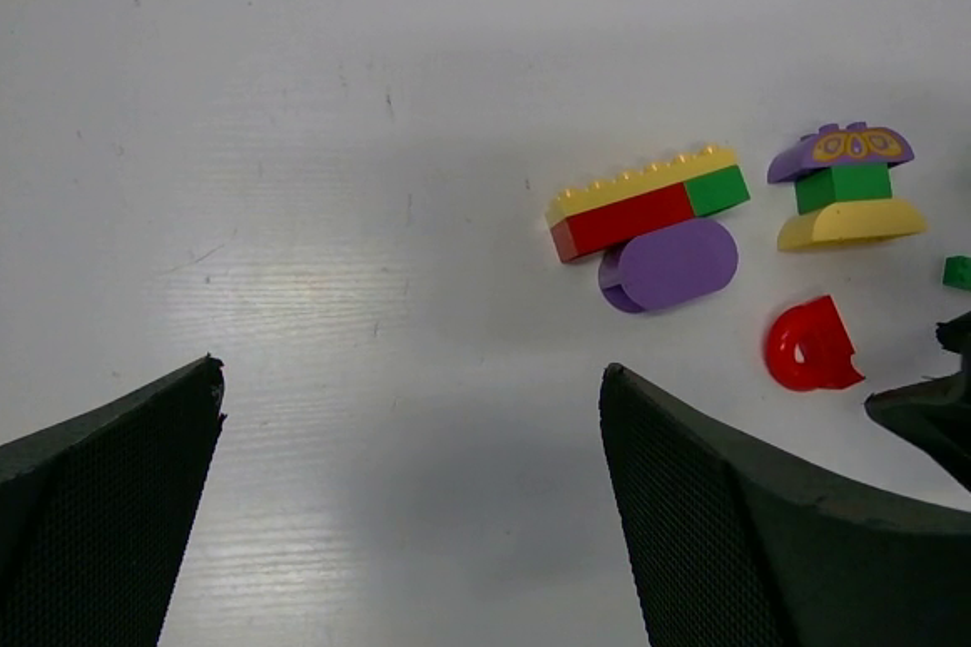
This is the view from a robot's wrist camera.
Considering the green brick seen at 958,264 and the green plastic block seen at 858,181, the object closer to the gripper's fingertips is the green plastic block.
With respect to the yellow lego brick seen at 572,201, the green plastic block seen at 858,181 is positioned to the right in the frame.
